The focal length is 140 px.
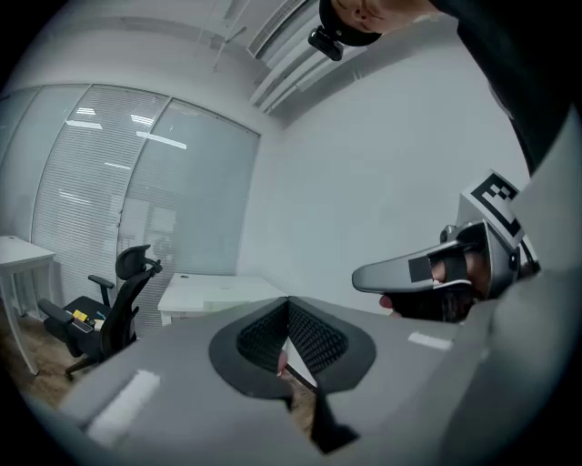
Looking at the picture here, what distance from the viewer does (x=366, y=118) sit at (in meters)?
0.772

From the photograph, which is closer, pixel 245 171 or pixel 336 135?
pixel 336 135

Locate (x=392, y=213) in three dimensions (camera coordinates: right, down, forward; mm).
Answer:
(537, -95, 620)

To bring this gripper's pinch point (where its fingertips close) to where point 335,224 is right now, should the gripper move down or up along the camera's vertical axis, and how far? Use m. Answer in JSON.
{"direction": "up", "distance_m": 0.100}

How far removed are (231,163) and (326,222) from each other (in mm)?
1048

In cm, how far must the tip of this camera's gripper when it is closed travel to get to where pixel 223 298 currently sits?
66.3

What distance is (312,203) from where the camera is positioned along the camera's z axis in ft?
3.433

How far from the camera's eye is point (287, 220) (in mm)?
1220

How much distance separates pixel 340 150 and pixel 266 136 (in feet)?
3.229

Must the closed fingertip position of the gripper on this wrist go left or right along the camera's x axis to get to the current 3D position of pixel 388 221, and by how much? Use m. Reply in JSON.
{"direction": "right", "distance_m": 0.511}

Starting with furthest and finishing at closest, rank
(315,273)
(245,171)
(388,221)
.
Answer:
1. (245,171)
2. (315,273)
3. (388,221)

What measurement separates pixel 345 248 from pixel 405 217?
37.5 cm

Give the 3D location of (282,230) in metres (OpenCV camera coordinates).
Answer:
(-0.071, -0.007, 1.257)

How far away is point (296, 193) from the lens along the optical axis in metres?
1.190

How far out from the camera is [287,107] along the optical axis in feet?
5.291

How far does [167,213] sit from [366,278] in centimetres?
128.5

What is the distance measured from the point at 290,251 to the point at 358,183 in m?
0.727

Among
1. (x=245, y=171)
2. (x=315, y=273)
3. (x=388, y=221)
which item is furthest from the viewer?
(x=245, y=171)

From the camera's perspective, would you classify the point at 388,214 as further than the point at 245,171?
No

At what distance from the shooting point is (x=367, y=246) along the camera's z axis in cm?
69.6

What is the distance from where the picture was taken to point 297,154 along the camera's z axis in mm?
1278

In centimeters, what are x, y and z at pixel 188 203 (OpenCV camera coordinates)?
(-83.0, -23.0, 96.5)

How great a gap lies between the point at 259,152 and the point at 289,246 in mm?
1078

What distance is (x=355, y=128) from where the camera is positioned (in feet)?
2.744

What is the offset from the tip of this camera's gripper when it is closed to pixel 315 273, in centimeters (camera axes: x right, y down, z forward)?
(16.6, 23.9, 81.1)

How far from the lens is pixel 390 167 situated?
0.643m

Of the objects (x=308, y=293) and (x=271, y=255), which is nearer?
(x=308, y=293)
